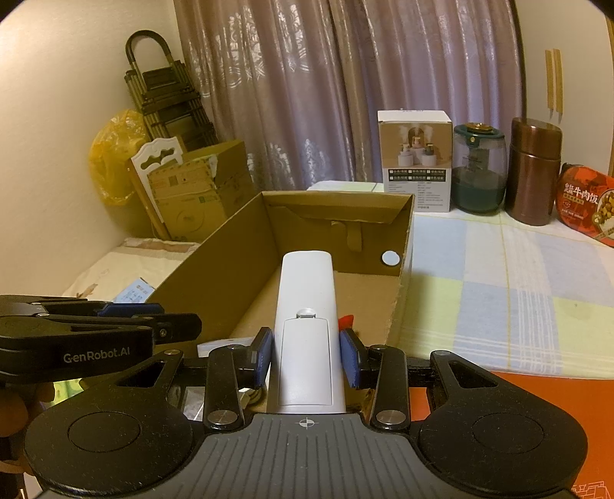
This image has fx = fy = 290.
[INFO] the spot at (x=192, y=33) depth (from camera): 1.28 m.
[INFO] closer to camera (the spot at (x=210, y=325) vs the spot at (x=372, y=129)): The spot at (x=210, y=325).
[INFO] estimated depth of the spot at (x=248, y=71): 1.35 m.
[INFO] far object the spot at (x=329, y=168) vs the spot at (x=309, y=249): The spot at (x=329, y=168).
[INFO] the spot at (x=469, y=254) to the spot at (x=309, y=249) dist: 0.26 m.
[INFO] camera-to-spot at (x=469, y=254) distance: 0.40 m.
